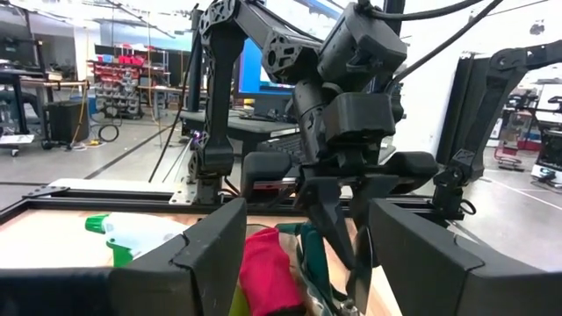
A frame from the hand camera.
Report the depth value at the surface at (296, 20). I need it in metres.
Somewhere near 1.025 m.

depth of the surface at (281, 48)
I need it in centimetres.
33.2 cm, roughly.

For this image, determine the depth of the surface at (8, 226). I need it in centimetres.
Maybe 52.0 cm.

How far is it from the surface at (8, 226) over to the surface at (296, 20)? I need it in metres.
I'd say 0.980 m.

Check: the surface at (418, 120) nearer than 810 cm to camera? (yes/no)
Yes

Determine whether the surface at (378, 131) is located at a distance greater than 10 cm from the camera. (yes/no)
Yes

